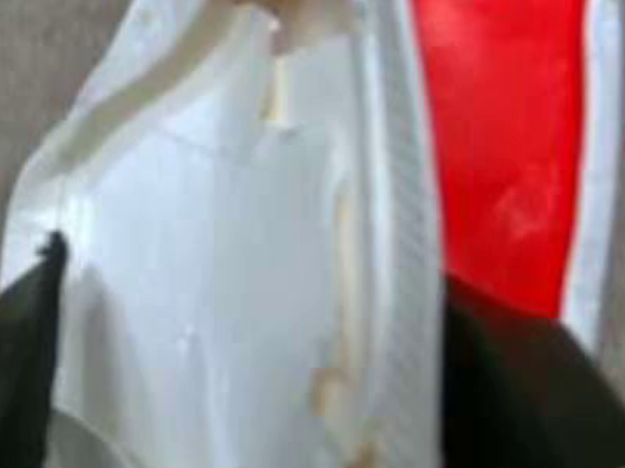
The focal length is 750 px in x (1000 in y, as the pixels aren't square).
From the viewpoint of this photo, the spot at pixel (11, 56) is 0.160 metres away.
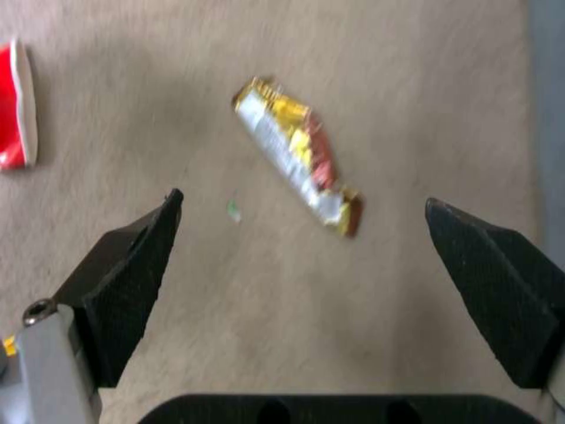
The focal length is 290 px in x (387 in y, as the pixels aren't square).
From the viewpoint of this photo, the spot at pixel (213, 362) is 0.272 metres away.
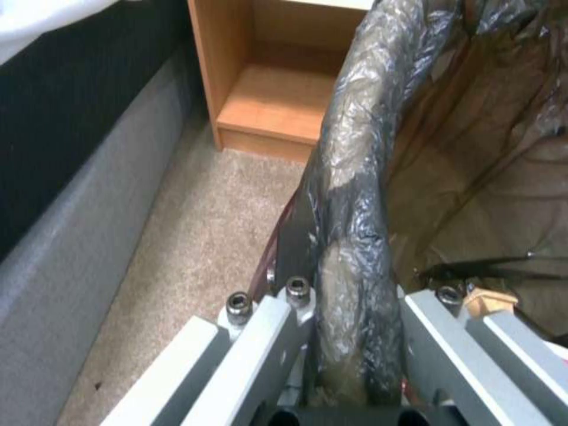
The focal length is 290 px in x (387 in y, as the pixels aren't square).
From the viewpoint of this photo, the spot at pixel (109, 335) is 0.465 metres away.
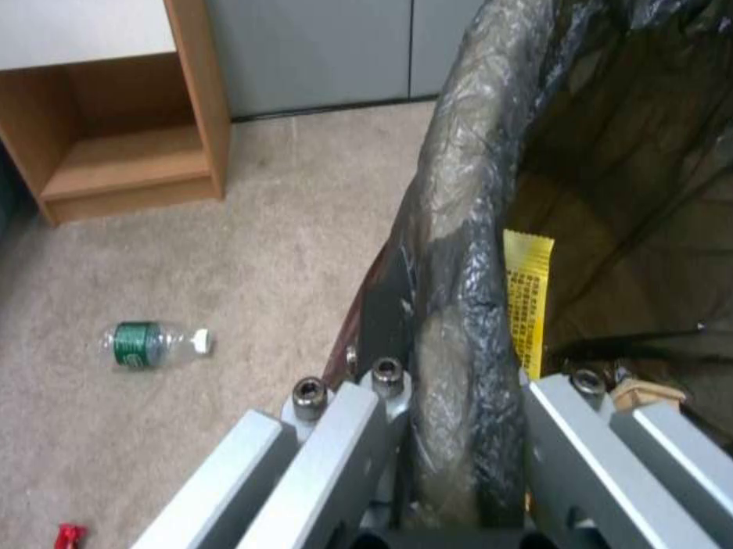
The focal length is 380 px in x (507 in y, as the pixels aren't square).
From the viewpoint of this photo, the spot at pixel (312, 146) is 1.059 metres away.
